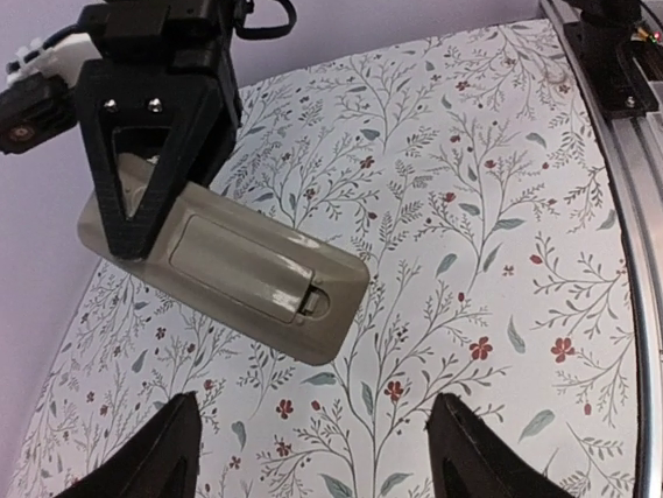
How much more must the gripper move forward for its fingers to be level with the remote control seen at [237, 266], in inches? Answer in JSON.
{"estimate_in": 2.6}
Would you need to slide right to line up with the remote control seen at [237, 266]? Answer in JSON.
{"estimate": false}
